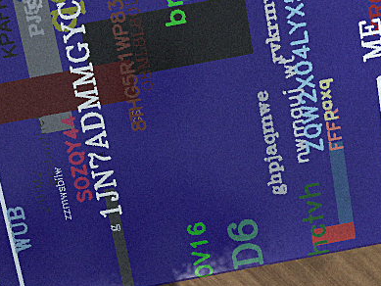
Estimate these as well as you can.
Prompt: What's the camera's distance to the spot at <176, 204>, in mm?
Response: I'd estimate 77 millimeters.

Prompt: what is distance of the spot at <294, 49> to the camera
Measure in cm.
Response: Somewhere near 7.5 centimeters.

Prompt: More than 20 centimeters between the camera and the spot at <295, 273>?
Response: nope

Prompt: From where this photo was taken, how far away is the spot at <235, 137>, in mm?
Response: Approximately 76 millimeters.

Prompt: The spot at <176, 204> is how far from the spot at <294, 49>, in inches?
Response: 1.4 inches or so.

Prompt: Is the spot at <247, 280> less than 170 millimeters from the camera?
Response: yep

